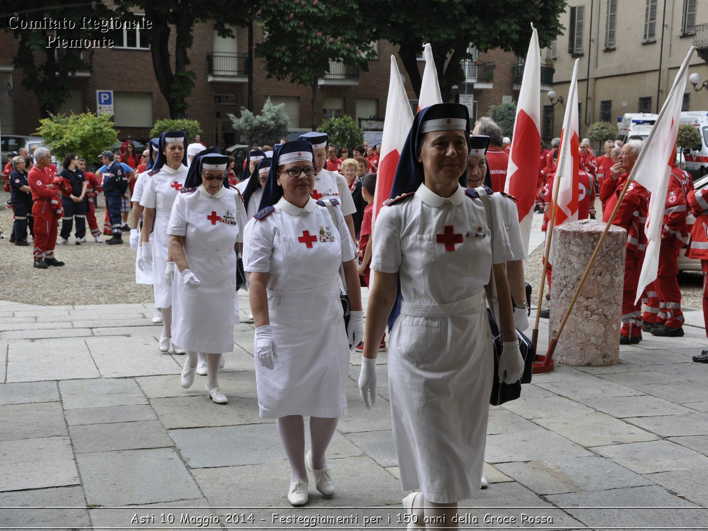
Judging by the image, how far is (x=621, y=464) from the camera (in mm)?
4829

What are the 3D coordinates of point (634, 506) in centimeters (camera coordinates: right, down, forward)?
(148, 127, 420)

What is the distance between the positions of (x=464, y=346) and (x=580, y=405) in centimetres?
317

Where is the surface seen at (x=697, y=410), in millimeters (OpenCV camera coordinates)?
(2576, 1091, 6004)

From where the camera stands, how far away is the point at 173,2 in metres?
29.8

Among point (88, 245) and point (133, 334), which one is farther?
point (88, 245)

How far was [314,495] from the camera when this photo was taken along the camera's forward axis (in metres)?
4.38

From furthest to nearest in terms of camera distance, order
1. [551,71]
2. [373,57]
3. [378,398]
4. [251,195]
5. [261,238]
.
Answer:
[551,71] → [373,57] → [251,195] → [378,398] → [261,238]

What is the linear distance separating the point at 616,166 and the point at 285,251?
18.8 feet

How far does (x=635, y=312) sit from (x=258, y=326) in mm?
5438

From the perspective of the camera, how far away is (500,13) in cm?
3322

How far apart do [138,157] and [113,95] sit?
1418 centimetres

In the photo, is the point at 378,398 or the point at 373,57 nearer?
the point at 378,398

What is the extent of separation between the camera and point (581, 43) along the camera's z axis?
42.4 feet

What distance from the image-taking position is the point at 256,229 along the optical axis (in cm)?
439

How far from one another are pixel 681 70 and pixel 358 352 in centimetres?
398

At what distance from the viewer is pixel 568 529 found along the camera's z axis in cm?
393

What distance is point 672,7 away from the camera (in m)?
17.2

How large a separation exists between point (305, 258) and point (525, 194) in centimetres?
315

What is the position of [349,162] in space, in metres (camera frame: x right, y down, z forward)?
(-0.08, -1.54, 11.91)

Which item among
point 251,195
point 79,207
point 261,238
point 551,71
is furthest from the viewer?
point 551,71

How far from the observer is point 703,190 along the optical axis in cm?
770

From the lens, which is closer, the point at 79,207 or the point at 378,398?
the point at 378,398
